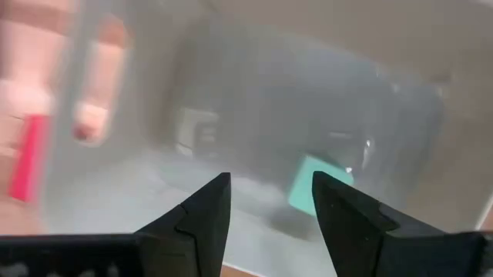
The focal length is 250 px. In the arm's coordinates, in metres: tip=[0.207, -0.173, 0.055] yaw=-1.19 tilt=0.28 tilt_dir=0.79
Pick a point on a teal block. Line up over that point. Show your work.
Teal block: pixel (313, 165)
Where the gripper would land: (277, 155)
Error right in the image ≈ 0.021 m
Error up in the image ≈ -0.001 m
Image right, in the arm's axes = (cos(yaw), sin(yaw)) = (cos(-1.19), sin(-1.19)) = (0.372, -0.928)
Image up, in the arm's axes = (-sin(yaw), cos(yaw)) = (0.928, 0.372)
Move = error right × image right + error up × image up = 0.021 × (0.372, -0.928) + (-0.001) × (0.928, 0.372) = (0.007, -0.020) m
New position = tip + move = (0.207, -0.173) + (0.007, -0.020) = (0.214, -0.193) m
Distance to move = √(0.007² + (-0.020)²) = 0.021 m
Lined up before the move (within 0.02 m)? 0.021 ≥ 0.02, so no
